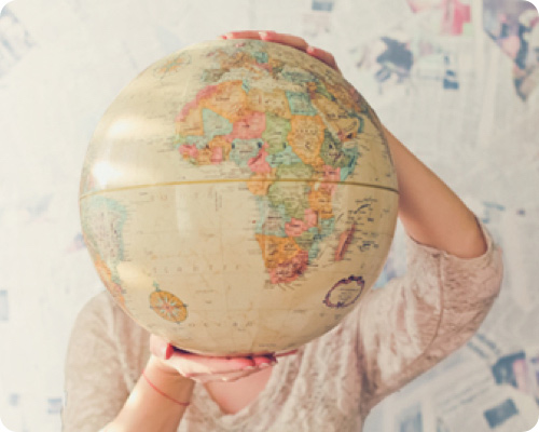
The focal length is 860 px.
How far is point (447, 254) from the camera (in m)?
1.038
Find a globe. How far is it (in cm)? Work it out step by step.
Location: (238, 198)
Edges: (122, 308), (353, 88)
Span in the image = sqrt((353 - 122)^2 + (308 - 88)^2) = 319 px
Physical span: about 30.5 cm
Distance = focal length * physical span / span in the image = 860 * 30.5 / 319 = 82.2 cm
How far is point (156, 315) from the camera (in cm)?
85.4
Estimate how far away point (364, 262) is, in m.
0.856
